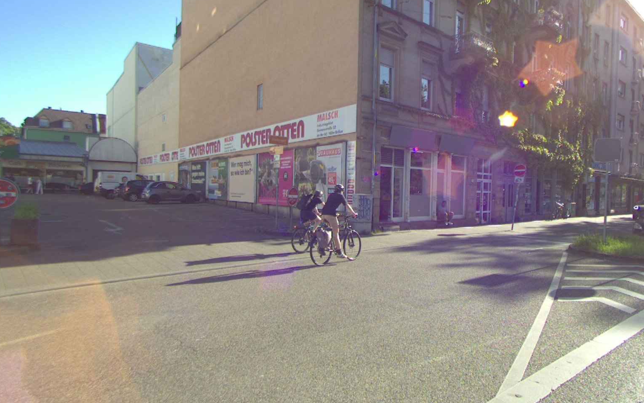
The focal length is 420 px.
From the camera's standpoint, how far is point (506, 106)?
73.5 feet

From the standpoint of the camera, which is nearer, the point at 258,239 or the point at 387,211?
the point at 258,239

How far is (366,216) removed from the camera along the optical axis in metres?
15.2

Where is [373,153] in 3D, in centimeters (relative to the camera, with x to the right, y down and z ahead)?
(196, -176, 1577)

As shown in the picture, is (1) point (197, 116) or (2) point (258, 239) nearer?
(2) point (258, 239)

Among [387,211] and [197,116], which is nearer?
[387,211]

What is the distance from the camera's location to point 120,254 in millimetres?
9688

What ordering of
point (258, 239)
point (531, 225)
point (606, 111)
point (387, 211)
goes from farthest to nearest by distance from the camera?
point (606, 111) → point (531, 225) → point (387, 211) → point (258, 239)

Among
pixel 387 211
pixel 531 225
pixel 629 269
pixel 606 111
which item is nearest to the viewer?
pixel 629 269

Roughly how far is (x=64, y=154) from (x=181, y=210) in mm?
32468

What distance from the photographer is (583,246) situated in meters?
11.8

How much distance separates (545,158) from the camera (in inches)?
999

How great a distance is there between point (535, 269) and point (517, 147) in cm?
1662

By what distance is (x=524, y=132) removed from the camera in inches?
931

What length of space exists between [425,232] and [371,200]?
259 cm

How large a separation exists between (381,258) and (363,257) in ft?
1.58

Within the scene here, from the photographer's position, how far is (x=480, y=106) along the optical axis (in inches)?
813

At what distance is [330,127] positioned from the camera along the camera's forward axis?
55.0ft

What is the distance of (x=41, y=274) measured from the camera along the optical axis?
779 centimetres

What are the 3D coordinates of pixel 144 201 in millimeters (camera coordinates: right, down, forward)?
(-12120, 17, 28730)

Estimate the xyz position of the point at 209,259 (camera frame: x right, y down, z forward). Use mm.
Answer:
(-2580, 1276, 9626)

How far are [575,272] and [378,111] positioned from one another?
371 inches

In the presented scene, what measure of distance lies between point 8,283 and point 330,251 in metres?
5.99
